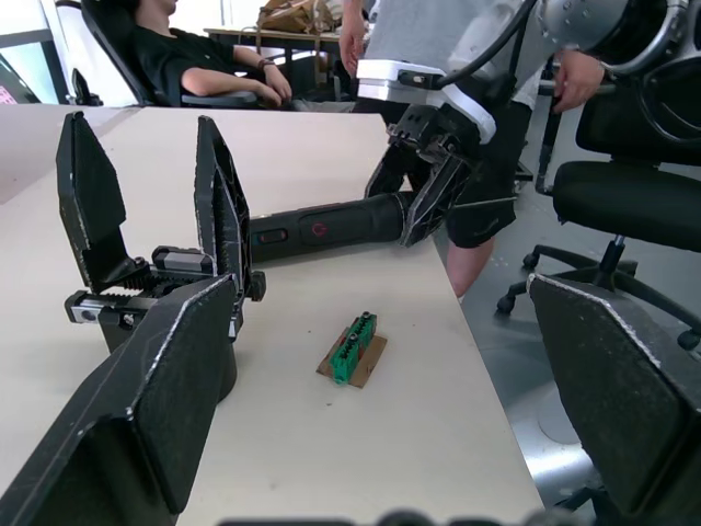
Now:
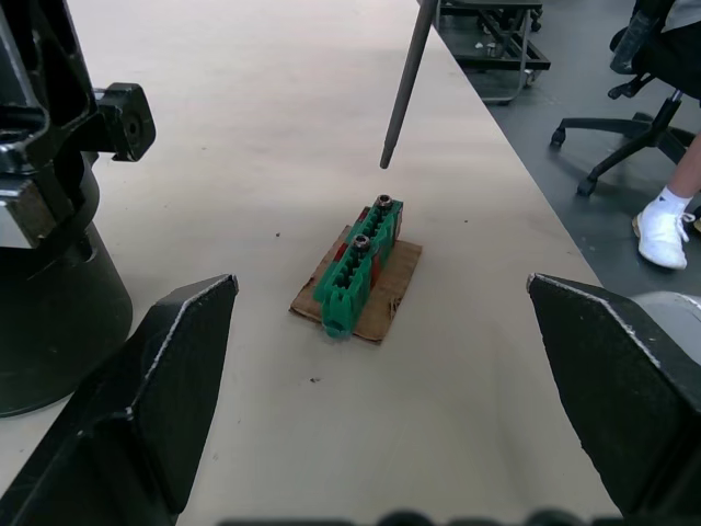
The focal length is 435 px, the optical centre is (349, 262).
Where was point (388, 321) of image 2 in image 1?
[366, 377]
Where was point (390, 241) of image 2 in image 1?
[369, 336]
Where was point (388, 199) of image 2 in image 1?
[368, 314]
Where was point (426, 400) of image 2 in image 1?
[382, 414]
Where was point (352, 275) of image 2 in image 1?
[348, 353]
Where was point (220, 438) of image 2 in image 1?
[285, 428]
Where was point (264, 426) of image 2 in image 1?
[305, 423]
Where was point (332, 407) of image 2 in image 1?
[337, 416]
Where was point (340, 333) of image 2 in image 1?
[342, 382]
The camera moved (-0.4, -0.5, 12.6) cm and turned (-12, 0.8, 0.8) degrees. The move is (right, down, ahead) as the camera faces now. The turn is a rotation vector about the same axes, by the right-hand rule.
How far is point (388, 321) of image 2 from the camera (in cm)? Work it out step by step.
Match in image 1: (366, 377)
Lens distortion: small
Corrected for the turn = (366, 377) rotated by (12, -0.8, -0.8) degrees = (360, 283)
Parallax in y = 283 - 321 = -38 px
Pixels from centre = 283 - 262 = 21 px
Depth = (focal length * move down - pixels from centre * move ahead) / parallax = (435 * (-0.5) - 21 * 12.6) / (-38) = (-217.5 - 264.6) / (-38) = -482.1 / (-38) = 12.7 cm
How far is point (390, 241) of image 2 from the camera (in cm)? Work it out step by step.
Match in image 1: (369, 336)
Lens distortion: small
Corrected for the turn = (369, 336) rotated by (12, -0.8, -0.8) degrees = (363, 244)
Parallax in x = 363 - 390 = -27 px
Pixels from centre = 363 - 349 = 14 px
Depth = (focal length * move right - pixels from centre * move ahead) / parallax = (435 * (-0.4) - 14 * 12.6) / (-27) = (-174 - 176.4) / (-27) = -350.4 / (-27) = 13.0 cm
